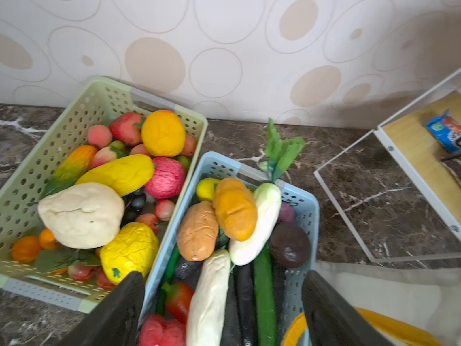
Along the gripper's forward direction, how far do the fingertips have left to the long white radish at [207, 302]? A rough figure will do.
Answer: about 3 inches
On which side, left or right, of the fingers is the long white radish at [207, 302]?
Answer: left
